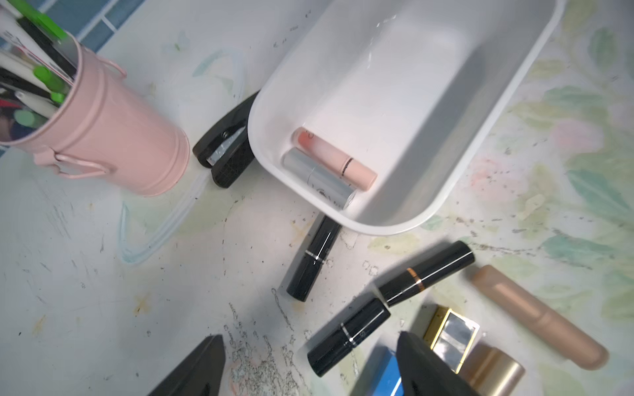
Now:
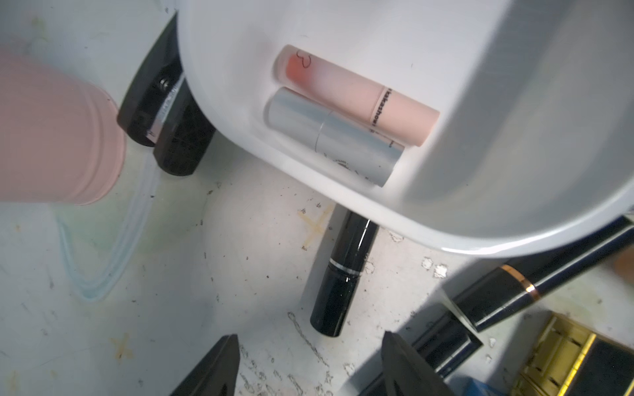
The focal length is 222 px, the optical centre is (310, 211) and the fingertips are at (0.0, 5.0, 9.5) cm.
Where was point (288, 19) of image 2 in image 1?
[304, 113]
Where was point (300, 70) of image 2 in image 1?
[306, 139]
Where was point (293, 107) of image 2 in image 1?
[298, 158]
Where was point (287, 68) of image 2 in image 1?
[298, 137]
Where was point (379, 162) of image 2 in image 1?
[341, 193]
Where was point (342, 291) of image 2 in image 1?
[310, 270]
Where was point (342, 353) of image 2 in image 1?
[304, 321]
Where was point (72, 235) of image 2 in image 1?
[130, 216]
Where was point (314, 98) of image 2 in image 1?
[311, 155]
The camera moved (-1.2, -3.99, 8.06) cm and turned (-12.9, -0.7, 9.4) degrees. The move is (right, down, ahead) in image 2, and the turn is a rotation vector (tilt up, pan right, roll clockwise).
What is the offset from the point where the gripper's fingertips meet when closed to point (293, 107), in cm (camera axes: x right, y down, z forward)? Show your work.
Match in image 1: (298, 158)
Lens distortion: small
With the camera's turn undone = (298, 158) rotated by (12.9, 0.7, -9.4) degrees = (286, 104)
Shift in x = 286 - 293 = -7 px, too small to triangulate
Estimated depth ~ 13.0 cm
Right of the camera ~ -1.0 cm
Down from the camera ~ -5.7 cm
From the fingertips = (right, down, depth) - fingertips = (-1.0, -5.7, 13.0) - (0.0, 5.0, 9.5) = (-1.0, -10.7, 3.5) cm
Is that point where the fingertips would close? no
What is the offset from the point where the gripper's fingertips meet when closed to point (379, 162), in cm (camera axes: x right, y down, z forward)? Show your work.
Match in image 1: (341, 193)
Lens distortion: small
With the camera's turn undone = (341, 193) rotated by (12.9, 0.7, -9.4) degrees = (338, 136)
Shift in x = 338 - 379 = -41 px
Pixels from centre = 338 - 310 = 28 px
Depth = (focal length * move right - pixels from centre * move ahead) / shift = (222 * (-1.2) - 28 * 8.06) / (-41) = (-266.4 - 225.68) / (-41) = -492.08 / (-41) = 12.0 cm
Right of the camera ~ 3.8 cm
Down from the camera ~ -2.5 cm
From the fingertips = (right, down, depth) - fingertips = (3.8, -2.5, 12.0) - (0.0, 5.0, 9.5) = (3.8, -7.5, 2.5) cm
Is that point where the fingertips would close? no
